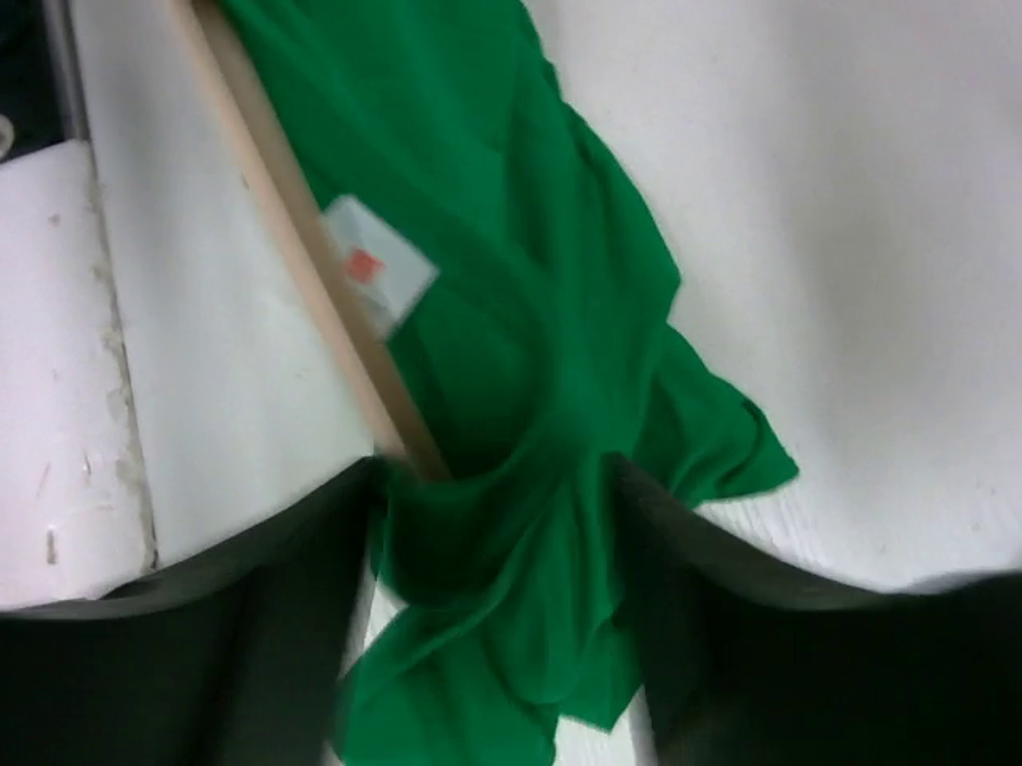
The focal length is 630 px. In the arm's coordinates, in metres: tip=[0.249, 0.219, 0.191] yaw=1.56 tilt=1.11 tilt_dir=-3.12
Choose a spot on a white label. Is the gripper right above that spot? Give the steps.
White label: at (395, 264)
Where the gripper would land: (529, 505)
Offset right in the image ≈ -0.055 m
Offset up in the image ≈ 0.104 m
Image right, in the arm's axes = (cos(yaw), sin(yaw)) = (cos(1.56), sin(1.56)) = (0.011, 1.000)
Image up, in the arm's axes = (-sin(yaw), cos(yaw)) = (-1.000, 0.011)
Move = offset right · image right + offset up · image up = -0.055 · (0.011, 1.000) + 0.104 · (-1.000, 0.011) = (-0.105, -0.054) m
Target = tip + move = (0.249, 0.219) + (-0.105, -0.054) = (0.144, 0.165) m
Length of the move = √((-0.105)² + (-0.054)²) = 0.118 m
Lined up (within 0.02 m)? 0.118 ≥ 0.02, so no
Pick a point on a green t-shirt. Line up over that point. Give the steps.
Green t-shirt: at (540, 358)
Where the gripper would land: (529, 505)
Offset right in the image ≈ 0.008 m
Offset up in the image ≈ 0.059 m
Image right, in the arm's axes = (cos(yaw), sin(yaw)) = (cos(1.56), sin(1.56)) = (0.011, 1.000)
Image up, in the arm's axes = (-sin(yaw), cos(yaw)) = (-1.000, 0.011)
Move = offset right · image right + offset up · image up = 0.008 · (0.011, 1.000) + 0.059 · (-1.000, 0.011) = (-0.059, 0.009) m
Target = tip + move = (0.249, 0.219) + (-0.059, 0.009) = (0.190, 0.228) m
Length of the move = √((-0.059)² + 0.009²) = 0.060 m
Lined up to begin with (within 0.02 m)? 0.060 ≥ 0.02, so no
